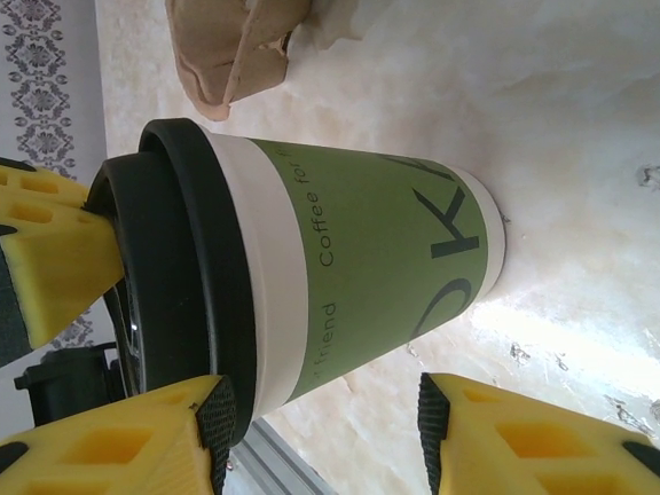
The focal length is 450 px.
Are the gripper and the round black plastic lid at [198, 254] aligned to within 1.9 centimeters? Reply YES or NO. NO
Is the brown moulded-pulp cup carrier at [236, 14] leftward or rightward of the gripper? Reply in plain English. I'd say left.
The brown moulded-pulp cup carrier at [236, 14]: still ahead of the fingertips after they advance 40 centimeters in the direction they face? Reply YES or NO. NO
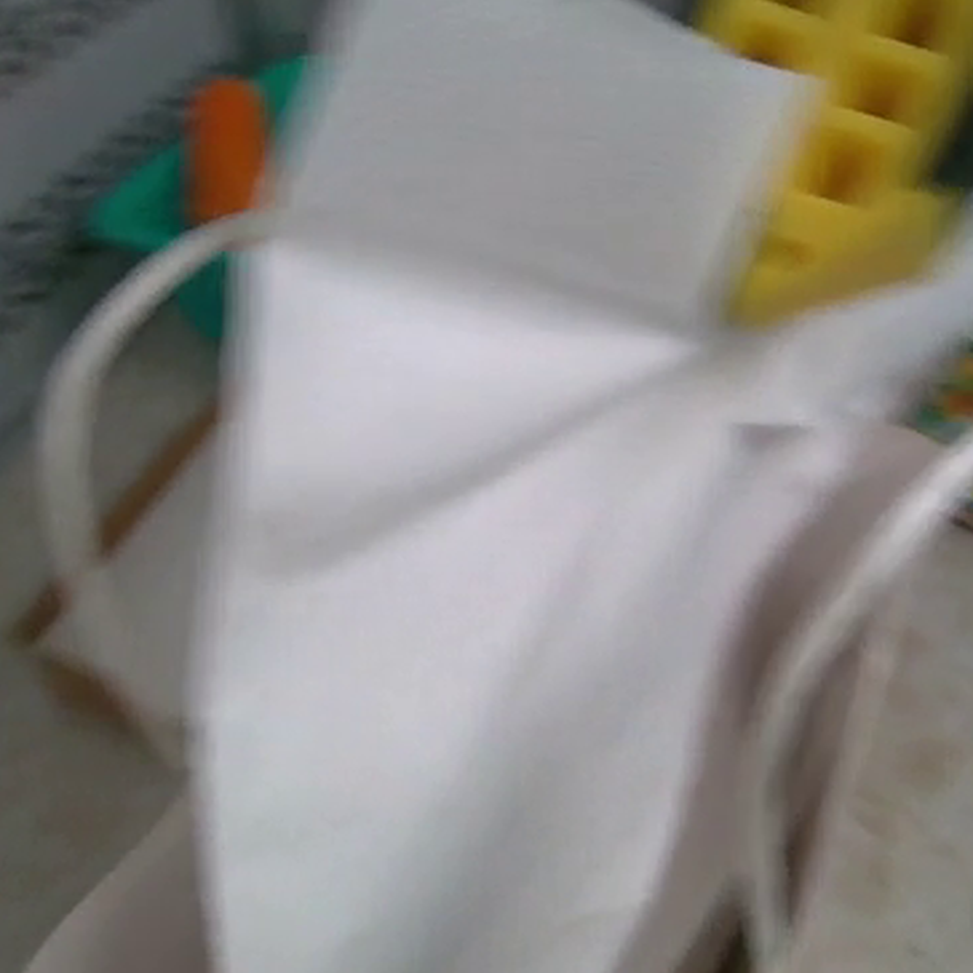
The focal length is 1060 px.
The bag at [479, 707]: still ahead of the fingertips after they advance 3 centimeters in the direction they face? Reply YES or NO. YES
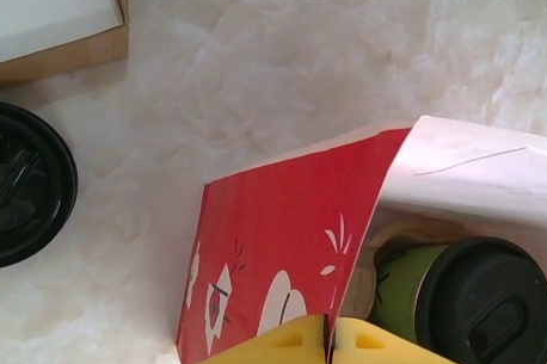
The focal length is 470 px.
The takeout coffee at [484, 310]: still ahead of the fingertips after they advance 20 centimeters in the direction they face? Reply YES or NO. NO
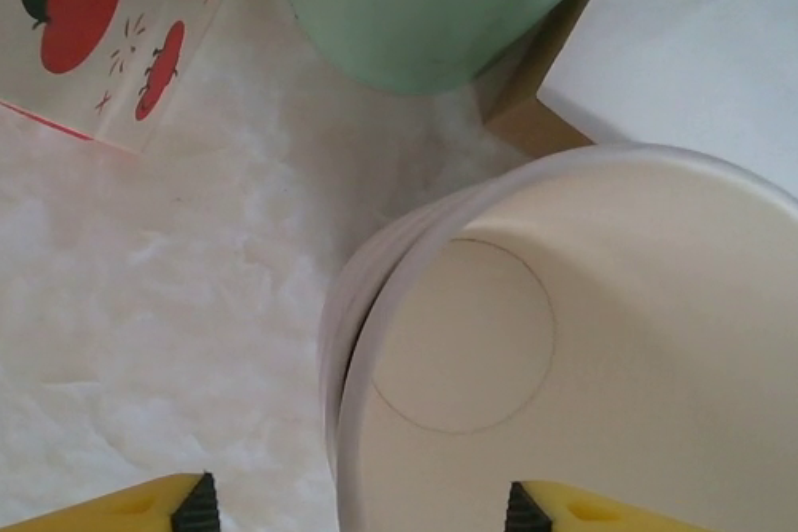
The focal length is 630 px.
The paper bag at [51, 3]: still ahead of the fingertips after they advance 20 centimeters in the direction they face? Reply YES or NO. NO
